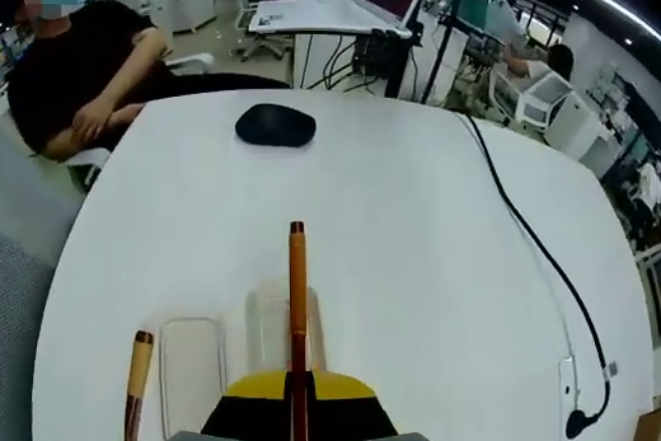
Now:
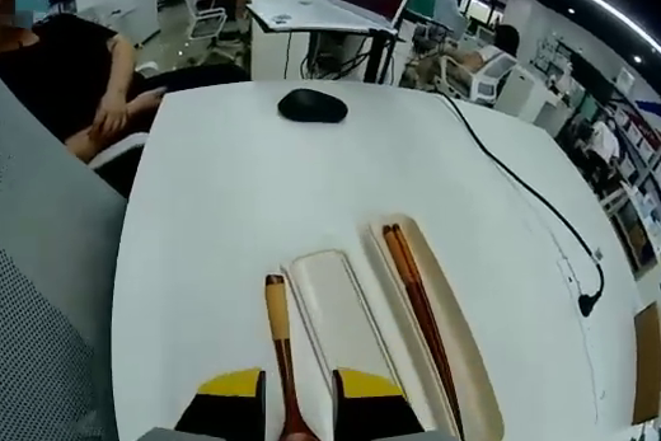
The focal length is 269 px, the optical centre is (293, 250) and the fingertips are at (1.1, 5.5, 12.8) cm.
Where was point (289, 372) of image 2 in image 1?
[133, 429]
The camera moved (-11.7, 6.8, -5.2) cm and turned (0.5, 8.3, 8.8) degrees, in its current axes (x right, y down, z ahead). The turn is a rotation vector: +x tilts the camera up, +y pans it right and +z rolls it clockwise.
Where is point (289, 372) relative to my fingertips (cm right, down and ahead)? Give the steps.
Match in image 1: (133, 429)
Lens distortion: too large to triangulate
Depth: about 18.1 cm
Right of the camera: about -0.3 cm
Down from the camera: about 8.8 cm
Offset = (right, down, depth) - fingertips = (-0.3, 8.8, 18.1) - (1.1, 5.5, 12.8) = (-1.4, 3.3, 5.3) cm
Would closing now pinch that exact spot? no
